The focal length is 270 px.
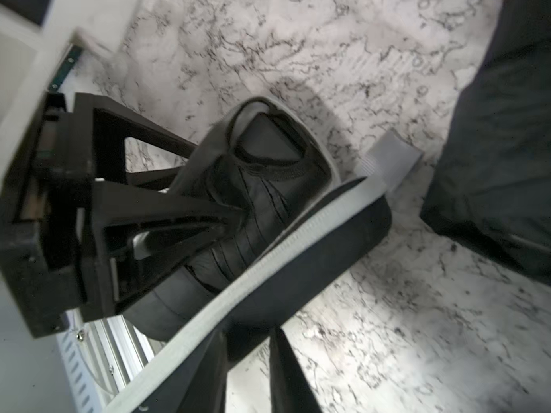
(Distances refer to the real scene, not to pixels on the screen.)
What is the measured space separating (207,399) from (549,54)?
0.141 m

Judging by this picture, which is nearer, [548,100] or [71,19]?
[71,19]

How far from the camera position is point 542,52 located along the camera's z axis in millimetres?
96

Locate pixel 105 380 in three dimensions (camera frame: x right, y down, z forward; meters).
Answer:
(-0.160, 0.153, 0.245)

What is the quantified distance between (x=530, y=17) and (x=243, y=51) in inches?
6.55

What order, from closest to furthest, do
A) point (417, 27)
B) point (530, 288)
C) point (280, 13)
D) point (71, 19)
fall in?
point (71, 19), point (530, 288), point (417, 27), point (280, 13)

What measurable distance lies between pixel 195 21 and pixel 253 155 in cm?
16.7

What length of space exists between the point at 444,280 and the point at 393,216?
0.121 ft

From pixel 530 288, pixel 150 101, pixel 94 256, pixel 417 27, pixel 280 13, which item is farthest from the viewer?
pixel 150 101

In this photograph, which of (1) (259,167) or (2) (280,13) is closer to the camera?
(1) (259,167)

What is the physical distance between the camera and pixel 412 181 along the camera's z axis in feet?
0.503

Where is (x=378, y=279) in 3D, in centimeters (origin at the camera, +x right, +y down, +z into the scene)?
(5.6, 3.7, 15.7)

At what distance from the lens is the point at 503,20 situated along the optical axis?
0.106m

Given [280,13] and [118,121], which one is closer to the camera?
[118,121]

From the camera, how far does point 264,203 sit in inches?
5.72

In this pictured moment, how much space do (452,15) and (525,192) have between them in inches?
4.27

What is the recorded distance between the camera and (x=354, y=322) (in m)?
0.160

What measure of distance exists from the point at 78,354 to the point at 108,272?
0.250m

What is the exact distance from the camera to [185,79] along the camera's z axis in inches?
9.11

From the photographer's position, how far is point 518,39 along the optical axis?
0.100 meters

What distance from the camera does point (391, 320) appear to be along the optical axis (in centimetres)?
15.3

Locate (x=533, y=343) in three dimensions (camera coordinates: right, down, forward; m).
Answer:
(0.111, 0.055, 0.131)

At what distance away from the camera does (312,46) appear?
183mm
